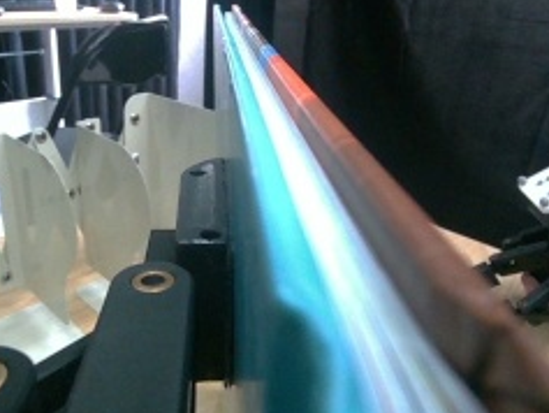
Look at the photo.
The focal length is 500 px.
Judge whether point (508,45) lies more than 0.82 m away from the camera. Yep.
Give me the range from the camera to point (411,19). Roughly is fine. Looking through the camera, point (411,19) is about 1.37 m away.
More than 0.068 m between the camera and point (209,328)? Yep.
